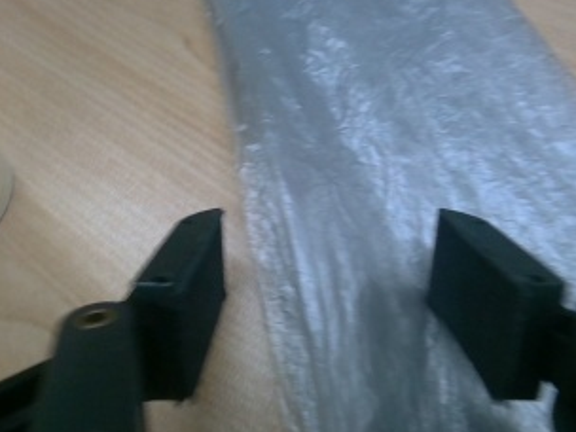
Q1. How far back from the lens is the bag located at (425, 129)?
(A) 13.3 centimeters
(B) 7.2 centimeters
A1. (A)

Q2. Report the depth value at pixel (302, 393).
(A) 19.9 centimeters
(B) 41.0 centimeters
(C) 9.6 centimeters
A2. (C)

Q3. From where this photo was taken, how far away is pixel (391, 65)?
(A) 7.7 centimeters
(B) 4.1 centimeters
(C) 2.2 centimeters
(D) 14.4 centimeters
A3. (D)

Q4. Relative to the camera, is pixel (391, 205) farther off than pixel (470, 93)?
(A) No
(B) Yes
A4. (A)

Q5. Can you tell how far pixel (491, 296) is from the camera?
(A) 7.1 centimeters
(B) 11.8 centimeters
A5. (A)

Q6. I want to know how far pixel (82, 173) is from the camera.
(A) 49.6 centimeters
(B) 12.7 centimeters
(C) 31.5 centimeters
(D) 20.0 centimeters
A6. (B)

Q7. what is distance of pixel (396, 279) to the camera
(A) 19.7 centimeters
(B) 10.9 centimeters
(C) 35.4 centimeters
A7. (B)

